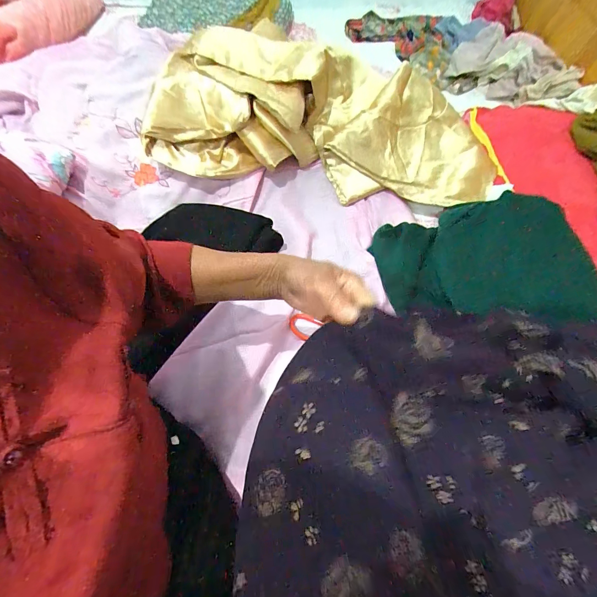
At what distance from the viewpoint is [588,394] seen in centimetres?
33.1

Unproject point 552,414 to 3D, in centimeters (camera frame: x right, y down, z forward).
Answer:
(25.8, 11.8, 32.0)

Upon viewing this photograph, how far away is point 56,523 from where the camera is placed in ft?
0.580

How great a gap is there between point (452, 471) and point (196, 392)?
0.361m

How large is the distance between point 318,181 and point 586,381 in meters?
0.573

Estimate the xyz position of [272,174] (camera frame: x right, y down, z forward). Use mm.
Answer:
(-56, -271, 690)

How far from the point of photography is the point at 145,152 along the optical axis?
63.8 centimetres

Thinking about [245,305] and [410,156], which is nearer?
[245,305]

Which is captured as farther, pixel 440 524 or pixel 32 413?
pixel 440 524

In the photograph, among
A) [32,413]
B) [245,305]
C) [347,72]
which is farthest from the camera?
[347,72]

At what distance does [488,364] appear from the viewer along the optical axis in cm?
33.4

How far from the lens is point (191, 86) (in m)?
0.628

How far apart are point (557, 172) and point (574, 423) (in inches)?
22.62

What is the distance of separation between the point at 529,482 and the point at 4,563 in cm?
40.6

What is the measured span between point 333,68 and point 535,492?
740 millimetres

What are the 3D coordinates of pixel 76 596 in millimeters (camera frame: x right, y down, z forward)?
(-121, 162, 171)

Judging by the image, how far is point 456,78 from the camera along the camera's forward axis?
3.002 ft

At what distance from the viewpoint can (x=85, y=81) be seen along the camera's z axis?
0.723 meters

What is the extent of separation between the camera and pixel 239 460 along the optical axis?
449mm

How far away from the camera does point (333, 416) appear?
28.3cm

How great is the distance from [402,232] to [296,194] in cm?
24.7

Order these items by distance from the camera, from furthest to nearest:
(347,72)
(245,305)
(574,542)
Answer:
(347,72) > (245,305) > (574,542)

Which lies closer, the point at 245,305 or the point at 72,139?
the point at 245,305
